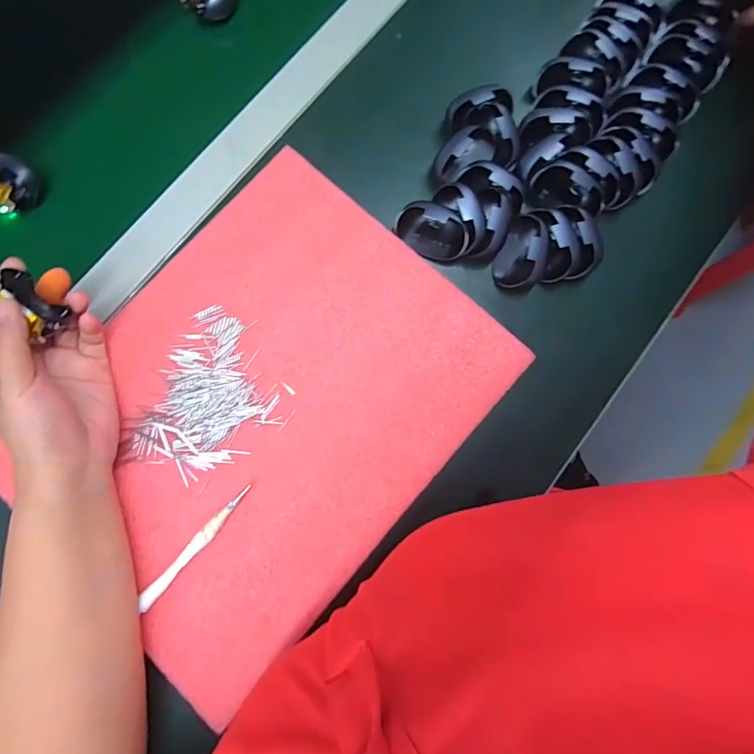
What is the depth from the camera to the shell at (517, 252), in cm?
36.1
